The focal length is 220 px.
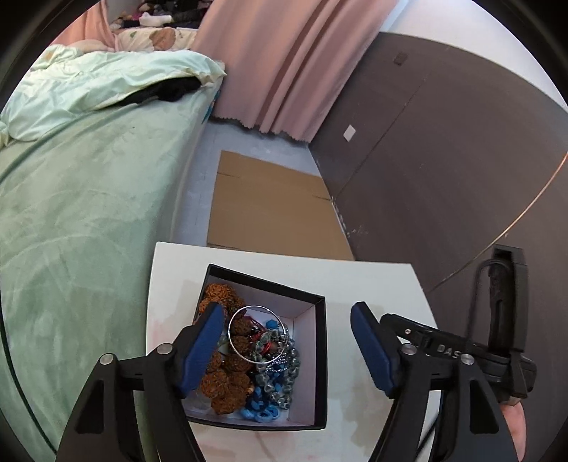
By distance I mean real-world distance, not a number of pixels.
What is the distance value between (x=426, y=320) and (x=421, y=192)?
0.604 m

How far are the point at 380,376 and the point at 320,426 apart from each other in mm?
91

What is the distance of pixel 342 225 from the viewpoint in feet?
3.806

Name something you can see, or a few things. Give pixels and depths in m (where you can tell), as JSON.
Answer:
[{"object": "white table", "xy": [372, 284], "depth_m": 0.314}, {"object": "green cover", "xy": [78, 213]}, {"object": "thin silver bangle", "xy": [257, 334]}, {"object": "black jewelry box", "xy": [319, 355], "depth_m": 0.159}, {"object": "dark wall panel", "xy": [443, 160], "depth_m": 0.622}]

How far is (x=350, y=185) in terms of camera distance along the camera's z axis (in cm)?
113.5

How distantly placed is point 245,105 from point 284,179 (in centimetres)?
63.0

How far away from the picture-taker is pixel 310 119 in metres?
1.365

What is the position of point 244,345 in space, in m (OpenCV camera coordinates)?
(-0.034, 0.081, 0.167)

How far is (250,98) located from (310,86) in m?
0.406

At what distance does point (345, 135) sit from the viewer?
47.54 inches

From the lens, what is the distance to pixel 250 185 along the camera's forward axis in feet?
3.443

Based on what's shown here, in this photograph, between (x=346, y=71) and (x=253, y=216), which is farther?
(x=346, y=71)

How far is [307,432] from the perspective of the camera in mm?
154

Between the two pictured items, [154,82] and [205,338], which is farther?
[154,82]

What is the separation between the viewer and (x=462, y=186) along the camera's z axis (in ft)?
1.822

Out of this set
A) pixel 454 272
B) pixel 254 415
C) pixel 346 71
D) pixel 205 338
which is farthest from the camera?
pixel 346 71

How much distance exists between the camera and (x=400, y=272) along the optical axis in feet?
1.196

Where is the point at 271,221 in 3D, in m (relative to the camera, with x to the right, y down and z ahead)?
(-0.063, -0.111, 0.961)
